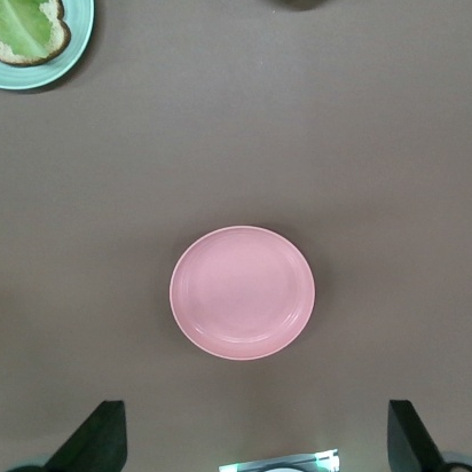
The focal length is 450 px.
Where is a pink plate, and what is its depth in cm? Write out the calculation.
Location: (243, 293)
Opposite edges: (170, 292), (314, 292)
Size in the image = 314 - 170 = 144 px
True size: about 19.7 cm
Depth = focal length * true size / size in the image = 450 * 19.7 / 144 = 61.6 cm
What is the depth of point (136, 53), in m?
0.535
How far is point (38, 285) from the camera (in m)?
0.603
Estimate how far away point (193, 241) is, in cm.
60.6
